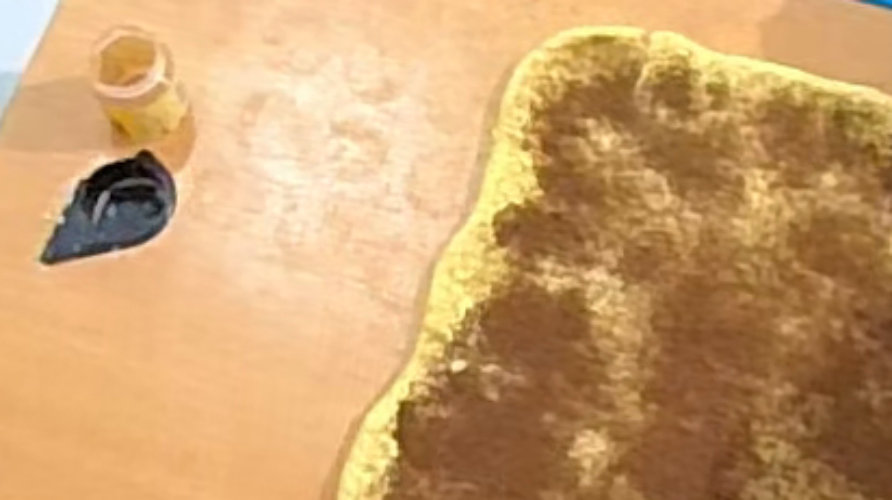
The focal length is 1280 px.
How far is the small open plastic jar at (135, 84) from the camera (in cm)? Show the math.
Edge pixels: (114, 34), (163, 151)
Actual size ~ 6.9 cm
Apparent size = sqrt((163 - 114)**2 + (151 - 34)**2) = 127 px
Distance from the camera = focal length * actual size / apparent size = 1280 * 6.9 / 127 = 69.5 cm
